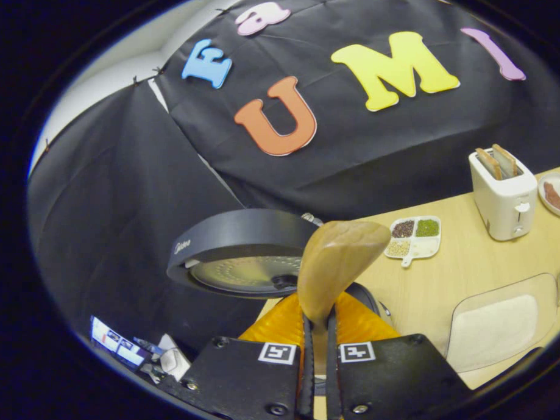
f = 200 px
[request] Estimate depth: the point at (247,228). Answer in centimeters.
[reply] 15.4
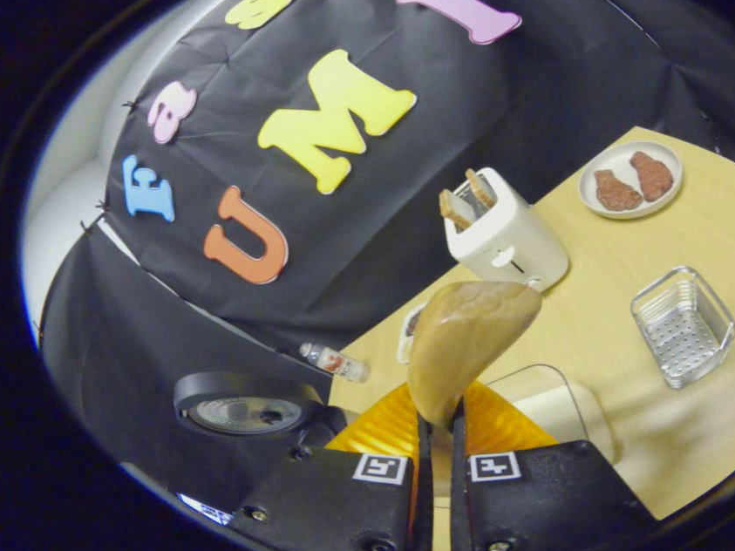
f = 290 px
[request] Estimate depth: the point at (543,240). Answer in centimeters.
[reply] 31.9
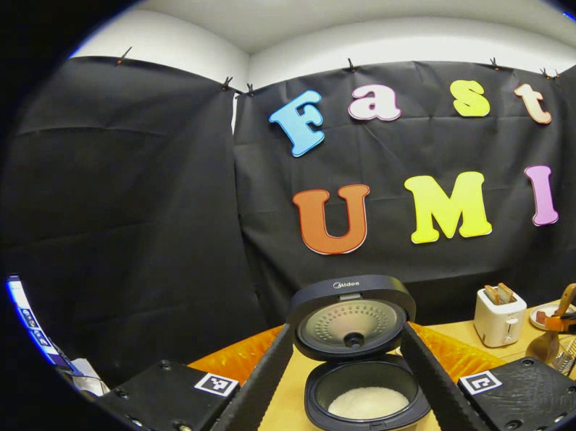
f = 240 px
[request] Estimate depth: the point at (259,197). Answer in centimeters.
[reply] 103.7
